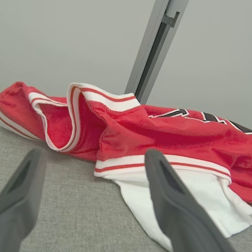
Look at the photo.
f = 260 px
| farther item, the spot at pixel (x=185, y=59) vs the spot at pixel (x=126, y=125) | The spot at pixel (x=185, y=59). |
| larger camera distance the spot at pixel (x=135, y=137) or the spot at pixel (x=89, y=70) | The spot at pixel (x=89, y=70). |
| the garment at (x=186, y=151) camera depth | 291 mm. |
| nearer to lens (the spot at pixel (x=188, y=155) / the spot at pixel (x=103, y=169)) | The spot at pixel (x=103, y=169). |
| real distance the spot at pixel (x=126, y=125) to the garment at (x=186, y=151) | 78 mm. |
